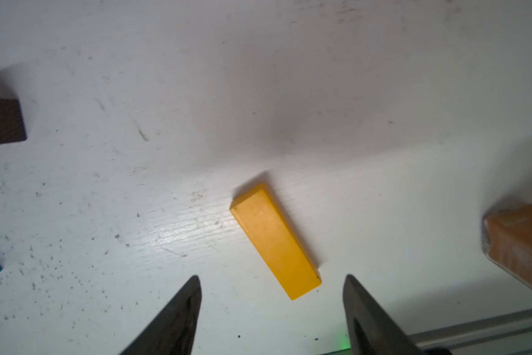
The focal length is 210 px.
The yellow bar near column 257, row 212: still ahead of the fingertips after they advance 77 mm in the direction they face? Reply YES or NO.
NO

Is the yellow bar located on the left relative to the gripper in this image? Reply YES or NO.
YES

